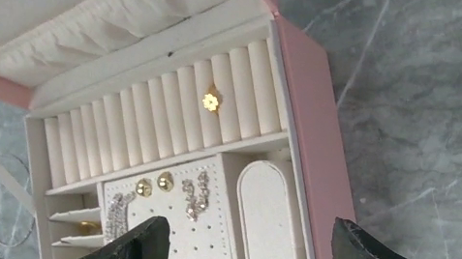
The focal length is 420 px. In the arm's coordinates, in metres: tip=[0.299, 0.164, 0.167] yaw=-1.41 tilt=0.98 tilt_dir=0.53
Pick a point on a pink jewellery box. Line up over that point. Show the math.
Pink jewellery box: at (160, 70)
Where the gripper would land: (367, 205)
Gap right in the image ≈ -0.120 m
Gap up in the image ≈ 0.091 m
Image right, in the arm's axes = (cos(yaw), sin(yaw)) = (cos(-1.41), sin(-1.41)) = (0.160, -0.987)
Image up, in the arm's axes = (-sin(yaw), cos(yaw)) = (0.987, 0.160)
Move = gap right × image right + gap up × image up = -0.120 × (0.160, -0.987) + 0.091 × (0.987, 0.160) = (0.071, 0.133) m
New position = tip + move = (0.299, 0.164) + (0.071, 0.133) = (0.370, 0.297) m
Distance to move = √(0.071² + 0.133²) = 0.151 m
Lined up already (within 0.02 m)? 0.151 ≥ 0.02, so no
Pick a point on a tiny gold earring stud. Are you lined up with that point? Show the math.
Tiny gold earring stud: at (142, 187)
Where the gripper would land: (367, 205)
Gap right in the image ≈ -0.133 m
Gap up in the image ≈ 0.013 m
Image right, in the arm's axes = (cos(yaw), sin(yaw)) = (cos(-1.41), sin(-1.41)) = (0.160, -0.987)
Image up, in the arm's axes = (-sin(yaw), cos(yaw)) = (0.987, 0.160)
Move = gap right × image right + gap up × image up = -0.133 × (0.160, -0.987) + 0.013 × (0.987, 0.160) = (-0.008, 0.133) m
New position = tip + move = (0.299, 0.164) + (-0.008, 0.133) = (0.291, 0.297) m
Distance to move = √((-0.008)² + 0.133²) = 0.133 m
Lined up (within 0.02 m)? 0.133 ≥ 0.02, so no
